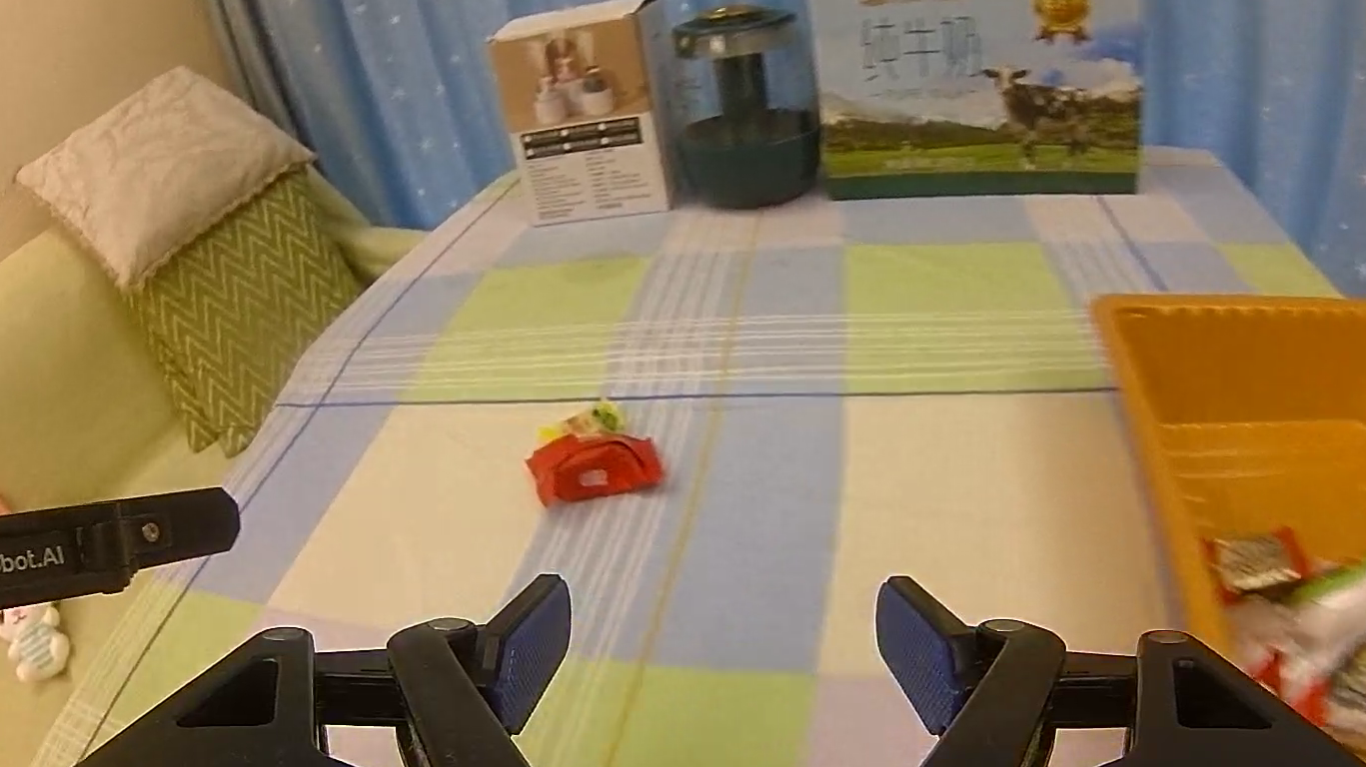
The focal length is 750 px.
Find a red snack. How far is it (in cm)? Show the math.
Position in the image: (573, 466)
Edge pixels: (532, 475), (656, 452)
Size in the image = sqrt((656 - 532)**2 + (475 - 452)**2) = 126 px
Real size ~ 6.5 cm
Depth = focal length * real size / size in the image = 750 * 6.5 / 126 = 38.7 cm
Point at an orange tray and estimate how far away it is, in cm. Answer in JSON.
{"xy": [1322, 416], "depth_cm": 32.0}
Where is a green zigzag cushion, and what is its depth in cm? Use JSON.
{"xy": [239, 304], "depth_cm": 104.5}
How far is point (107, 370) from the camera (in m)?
0.948
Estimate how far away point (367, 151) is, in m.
1.312
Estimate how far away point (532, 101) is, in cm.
59.9
